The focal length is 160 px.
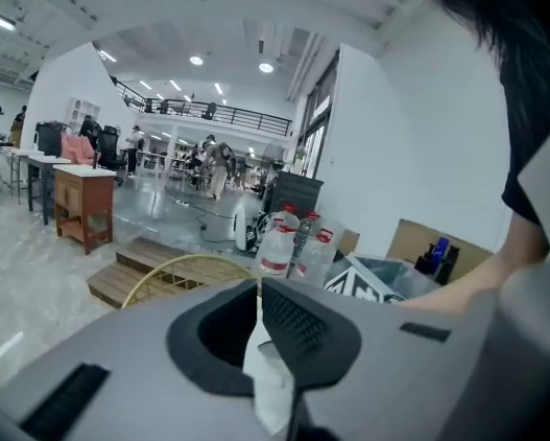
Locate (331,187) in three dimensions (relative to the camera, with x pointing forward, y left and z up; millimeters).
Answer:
(1947, -732, 411)

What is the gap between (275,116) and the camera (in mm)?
5718

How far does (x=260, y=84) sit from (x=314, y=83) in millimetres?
2283

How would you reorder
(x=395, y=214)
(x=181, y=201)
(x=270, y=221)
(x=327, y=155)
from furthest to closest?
1. (x=181, y=201)
2. (x=327, y=155)
3. (x=270, y=221)
4. (x=395, y=214)

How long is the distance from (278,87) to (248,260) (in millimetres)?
6787

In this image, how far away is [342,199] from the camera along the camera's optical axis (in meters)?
1.649

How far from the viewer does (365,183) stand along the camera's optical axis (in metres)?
1.302

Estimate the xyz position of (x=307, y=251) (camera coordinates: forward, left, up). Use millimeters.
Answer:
(1220, -252, -242)

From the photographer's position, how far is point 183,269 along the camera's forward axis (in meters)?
1.103

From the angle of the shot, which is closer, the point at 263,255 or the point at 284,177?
the point at 263,255

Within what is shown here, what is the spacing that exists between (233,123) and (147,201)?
17.141 ft

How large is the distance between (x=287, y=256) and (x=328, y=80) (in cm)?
491.8

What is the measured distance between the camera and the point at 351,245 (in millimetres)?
1314

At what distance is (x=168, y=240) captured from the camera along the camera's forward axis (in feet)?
4.247

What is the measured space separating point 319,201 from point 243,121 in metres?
5.649

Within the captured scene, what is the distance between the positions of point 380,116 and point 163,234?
7.714 ft

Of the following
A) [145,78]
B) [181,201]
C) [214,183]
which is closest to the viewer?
[181,201]

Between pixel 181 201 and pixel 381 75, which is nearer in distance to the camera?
pixel 381 75

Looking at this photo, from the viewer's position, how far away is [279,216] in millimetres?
1428

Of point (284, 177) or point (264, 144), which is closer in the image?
point (284, 177)

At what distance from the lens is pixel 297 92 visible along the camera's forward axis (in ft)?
16.560

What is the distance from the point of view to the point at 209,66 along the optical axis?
3995 millimetres

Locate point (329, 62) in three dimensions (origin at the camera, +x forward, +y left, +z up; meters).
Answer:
(2.948, -1.643, 4.254)
